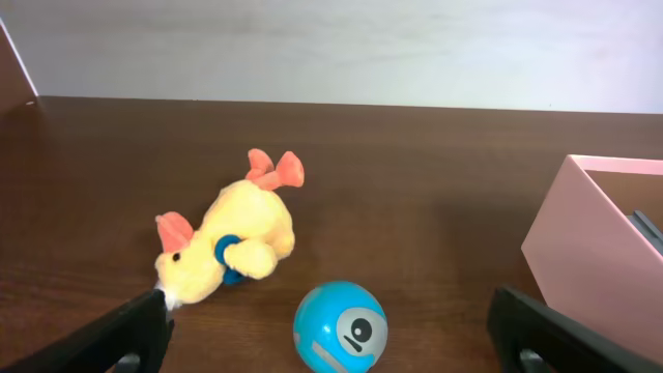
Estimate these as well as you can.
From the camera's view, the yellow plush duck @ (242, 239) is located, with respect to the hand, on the left.
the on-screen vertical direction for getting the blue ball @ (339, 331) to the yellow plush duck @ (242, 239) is up
